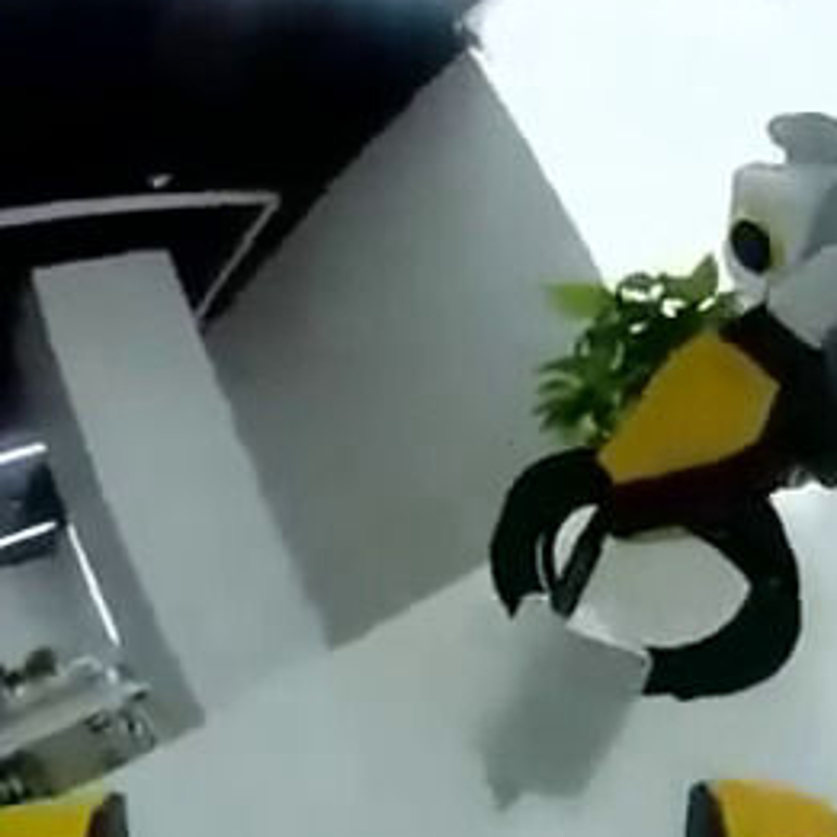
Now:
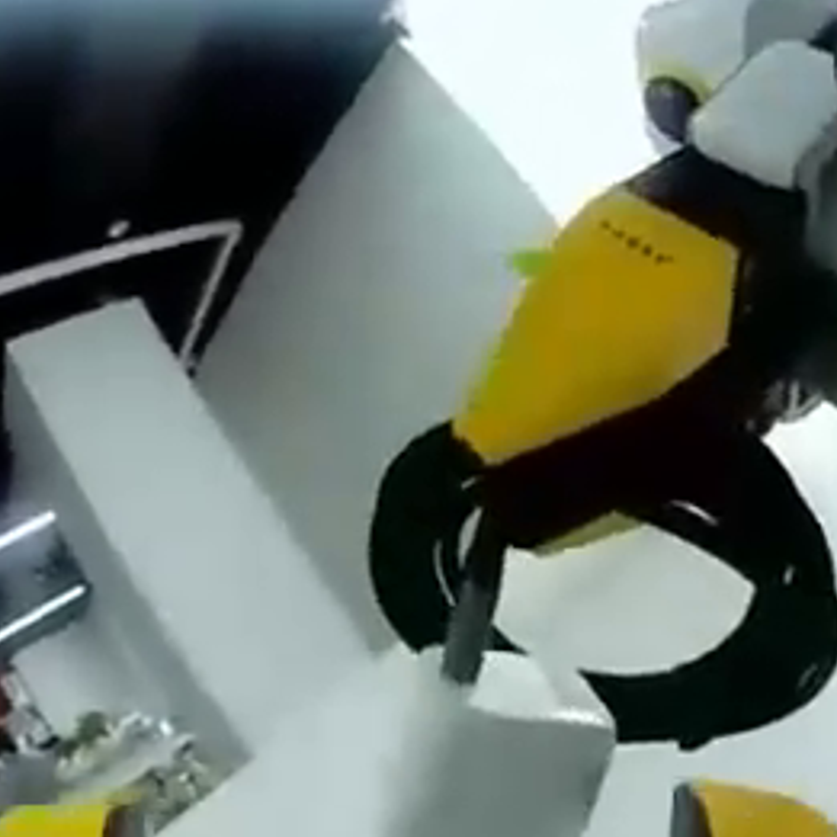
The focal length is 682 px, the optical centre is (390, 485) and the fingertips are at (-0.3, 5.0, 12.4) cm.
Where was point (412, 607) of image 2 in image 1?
[513, 573]
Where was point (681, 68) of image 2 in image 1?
[763, 220]
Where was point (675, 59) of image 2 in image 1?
[760, 210]
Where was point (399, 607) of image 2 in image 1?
[504, 573]
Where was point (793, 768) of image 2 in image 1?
[748, 725]
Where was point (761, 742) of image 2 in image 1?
[736, 700]
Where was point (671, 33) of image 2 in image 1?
[761, 189]
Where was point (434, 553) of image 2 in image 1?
[538, 540]
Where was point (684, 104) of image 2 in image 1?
[759, 250]
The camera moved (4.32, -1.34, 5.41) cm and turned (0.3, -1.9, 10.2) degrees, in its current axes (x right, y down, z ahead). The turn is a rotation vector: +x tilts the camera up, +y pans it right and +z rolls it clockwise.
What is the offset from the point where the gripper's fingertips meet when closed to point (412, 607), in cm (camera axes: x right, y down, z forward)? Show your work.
Same point in image 1: (513, 573)
Lens distortion: small
Without the rotation = (513, 573) rotated by (-0.3, 1.9, -10.2) degrees = (551, 552)
Parallax in x = 551 - 412 = 139 px
Pixels from centre = 551 - 390 = 161 px
Depth = (focal length * move right - pixels from centre * move ahead) / parallax = (682 * 4.32 - 161 * 5.41) / 139 = (2946.24 - 871.01) / 139 = 2075.23 / 139 = 14.9 cm
Right of the camera = (x - centre x) * depth / focal length = (412 - 390) * 14.9 / 682 = 0.5 cm
Down from the camera = (y - centre y) * depth / focal length = (607 - 485) * 14.9 / 682 = 2.7 cm
From the fingertips = (right, down, depth) - fingertips = (0.5, 2.7, 14.9) - (-0.3, 5.0, 12.4) = (0.8, -2.3, 2.5) cm
Would closing now pinch that exact spot? no
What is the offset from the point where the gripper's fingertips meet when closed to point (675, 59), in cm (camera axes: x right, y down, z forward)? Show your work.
Same point in image 1: (760, 210)
Lens distortion: too large to triangulate
Depth by eye: about 14.8 cm
Right of the camera: about 7.8 cm
Down from the camera: about -11.7 cm
From the fingertips = (right, down, depth) - fingertips = (7.8, -11.7, 14.8) - (-0.3, 5.0, 12.4) = (8.1, -16.7, 2.4) cm
Would closing now pinch that exact spot? no
